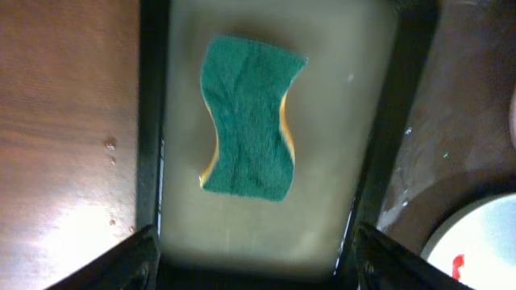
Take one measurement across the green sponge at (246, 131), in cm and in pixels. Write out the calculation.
Physical size ≈ 11.4 cm
Endpoints: (239, 195), (257, 42)
Apparent size = √((257 - 239)² + (195 - 42)²) = 154 px
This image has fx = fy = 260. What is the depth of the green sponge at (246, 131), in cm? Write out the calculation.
Distance from the camera = focal length × physical size / apparent size = 260 × 11.4 / 154 = 19.2 cm
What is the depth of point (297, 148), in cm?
22.8
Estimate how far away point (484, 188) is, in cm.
24.0
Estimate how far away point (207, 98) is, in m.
0.187
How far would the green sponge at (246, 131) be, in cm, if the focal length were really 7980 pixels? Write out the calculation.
Distance from the camera = focal length × physical size / apparent size = 7980 × 11.4 / 154 = 590.7 cm
